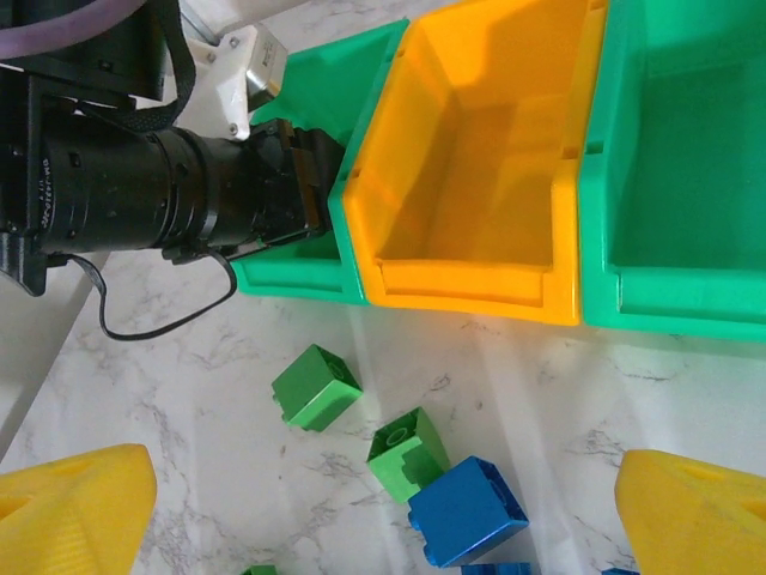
- Please say whether the loose green brick at (315, 386) lies to the right of the robot's hand. Yes or no?
- no
- How far ahead, along the approach direction, is the blue brick at (468, 510) from the gripper fingers? Tell me briefly.
- 8 cm in the pointing direction.
- Up-down offset from the TCP line to the blue brick at (468, 510), per the wrist camera? Tell me briefly.
- 10 cm down in the tool frame.
- Find the depth of the loose green brick at (315, 386). Tell me briefly.
- 27 cm, roughly.
